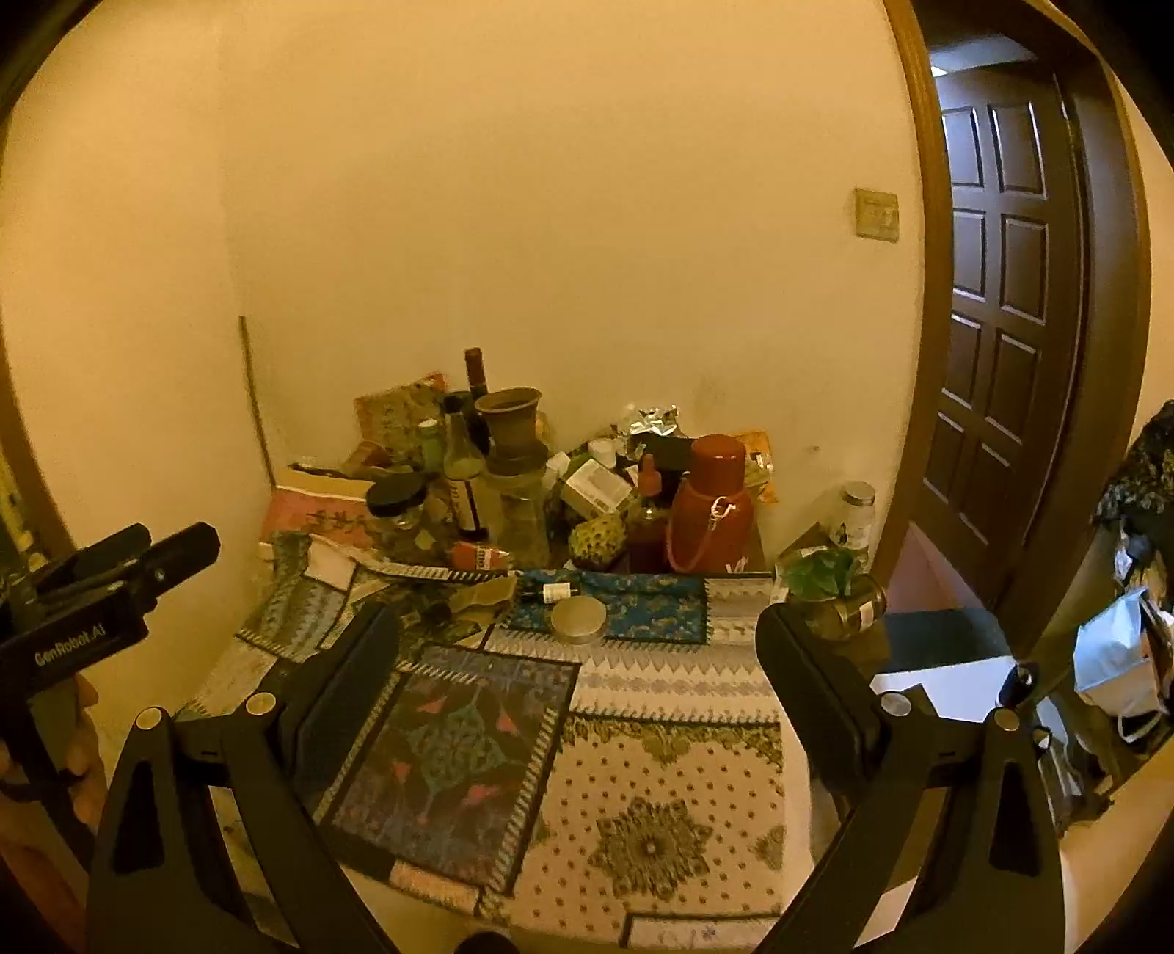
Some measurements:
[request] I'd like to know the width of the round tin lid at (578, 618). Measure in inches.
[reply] 2.7 inches
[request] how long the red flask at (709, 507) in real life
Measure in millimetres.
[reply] 163 millimetres
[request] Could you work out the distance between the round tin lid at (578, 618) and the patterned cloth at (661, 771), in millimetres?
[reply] 214 millimetres
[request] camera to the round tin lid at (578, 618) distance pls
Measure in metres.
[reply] 0.522 metres
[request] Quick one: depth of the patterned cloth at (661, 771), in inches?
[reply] 13.9 inches
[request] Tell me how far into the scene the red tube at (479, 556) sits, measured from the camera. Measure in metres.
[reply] 0.585 metres
